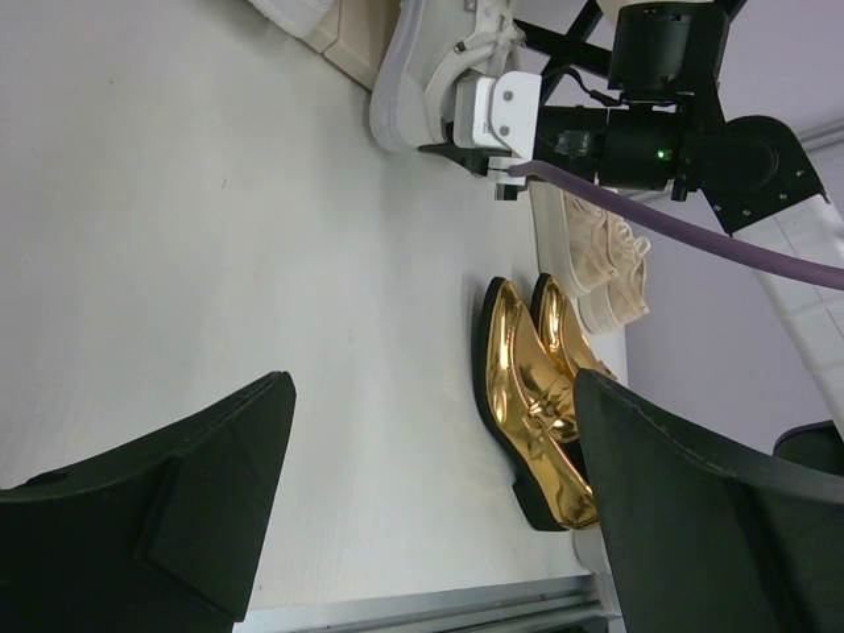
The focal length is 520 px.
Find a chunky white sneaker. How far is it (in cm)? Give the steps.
Location: (572, 227)
Edge pixels: (537, 242), (608, 232)
Span in the image = sqrt((608 - 537)**2 + (242 - 232)**2) = 72 px
True span ~ 9.5 cm
Distance = focal length * true span / span in the image = 520 * 9.5 / 72 = 68.6 cm
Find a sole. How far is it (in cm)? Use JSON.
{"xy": [529, 493], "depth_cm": 55.6}
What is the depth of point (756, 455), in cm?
8.6
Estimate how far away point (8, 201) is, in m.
0.264
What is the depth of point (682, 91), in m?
0.342
